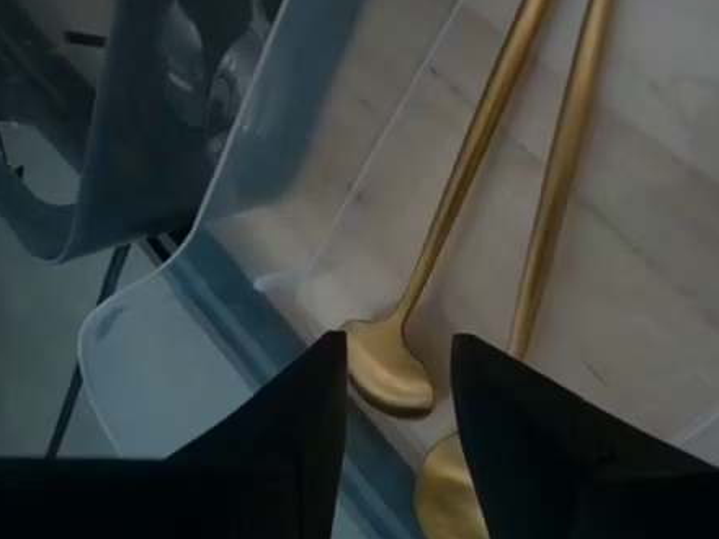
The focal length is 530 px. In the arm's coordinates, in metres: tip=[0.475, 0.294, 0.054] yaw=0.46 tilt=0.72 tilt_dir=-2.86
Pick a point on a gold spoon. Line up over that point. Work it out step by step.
Gold spoon: at (388, 374)
Where the gripper would land: (517, 305)
Gap right in the image ≈ -0.033 m
Gap up in the image ≈ -0.025 m
Image right, in the arm's axes = (cos(yaw), sin(yaw)) = (cos(0.46), sin(0.46)) = (0.896, 0.444)
Image up, in the arm's axes = (-sin(yaw), cos(yaw)) = (-0.444, 0.896)
Move = gap right · image right + gap up · image up = -0.033 · (0.896, 0.444) + (-0.025) · (-0.444, 0.896) = (-0.018, -0.037) m
New position = tip + move = (0.475, 0.294) + (-0.018, -0.037) = (0.457, 0.257) m
Distance to move = √((-0.018)² + (-0.037)²) = 0.041 m
Already lined up (within 0.02 m)? 0.041 ≥ 0.02, so no
